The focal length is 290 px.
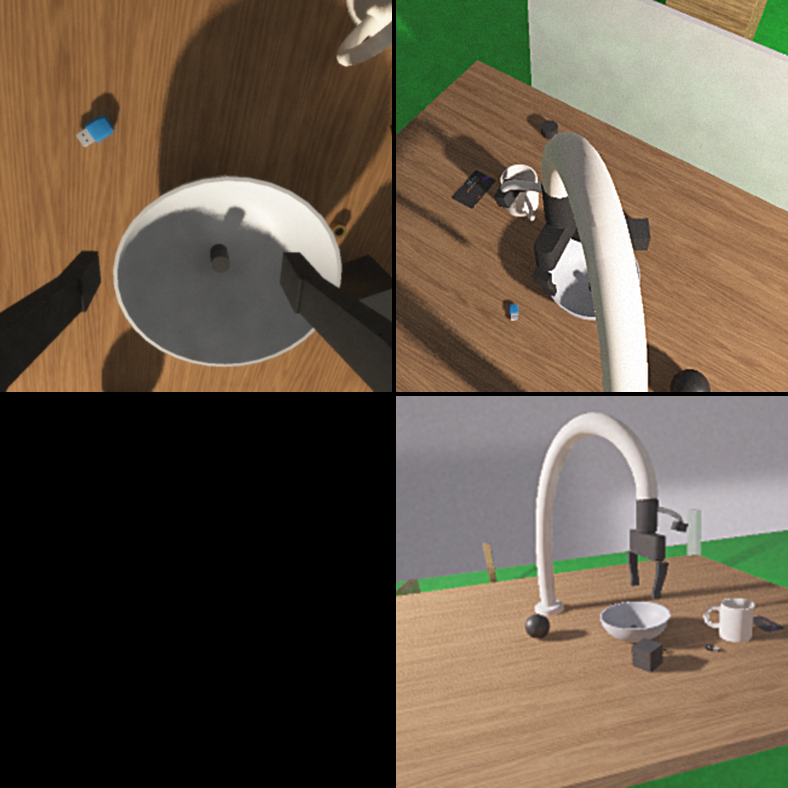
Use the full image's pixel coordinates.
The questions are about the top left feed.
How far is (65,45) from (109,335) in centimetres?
28.9

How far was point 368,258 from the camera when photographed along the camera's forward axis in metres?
0.28

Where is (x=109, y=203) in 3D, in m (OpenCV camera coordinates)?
(-0.081, 0.007, 0.261)

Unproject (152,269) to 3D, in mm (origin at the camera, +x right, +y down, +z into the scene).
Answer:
(-40, 67, 262)

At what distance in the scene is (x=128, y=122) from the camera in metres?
0.23

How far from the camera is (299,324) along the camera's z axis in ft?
0.81

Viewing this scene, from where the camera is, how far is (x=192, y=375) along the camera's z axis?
0.34 metres

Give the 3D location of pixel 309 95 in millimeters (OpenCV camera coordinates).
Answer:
(89, -80, 228)

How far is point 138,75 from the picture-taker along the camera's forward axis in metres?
0.22

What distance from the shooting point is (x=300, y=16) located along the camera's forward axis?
209 mm

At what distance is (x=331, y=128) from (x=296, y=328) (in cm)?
17.1

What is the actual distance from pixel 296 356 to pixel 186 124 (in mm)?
284

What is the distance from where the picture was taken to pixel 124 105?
0.23 m

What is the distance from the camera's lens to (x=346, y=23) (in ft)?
0.69

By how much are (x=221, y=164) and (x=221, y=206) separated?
0.04 metres

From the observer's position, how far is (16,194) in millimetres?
258
